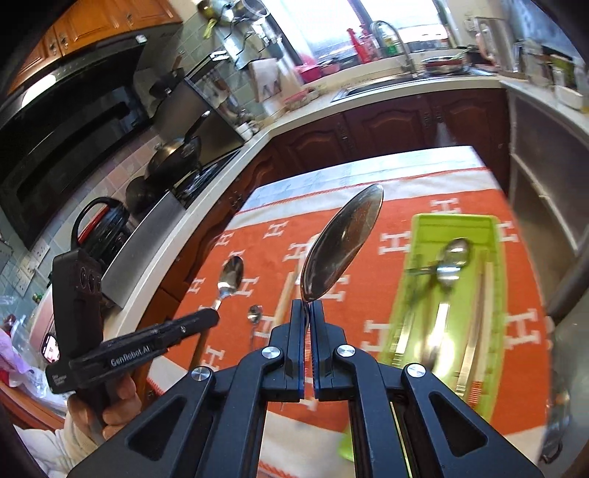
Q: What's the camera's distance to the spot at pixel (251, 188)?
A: 876 mm
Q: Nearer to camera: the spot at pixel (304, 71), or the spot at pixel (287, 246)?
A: the spot at pixel (287, 246)
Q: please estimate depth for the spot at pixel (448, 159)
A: 414 mm
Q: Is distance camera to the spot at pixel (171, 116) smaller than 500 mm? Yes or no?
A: no
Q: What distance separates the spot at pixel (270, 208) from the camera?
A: 595 mm
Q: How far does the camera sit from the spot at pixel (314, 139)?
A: 968 mm
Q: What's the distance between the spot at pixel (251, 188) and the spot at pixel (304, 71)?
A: 1050 mm
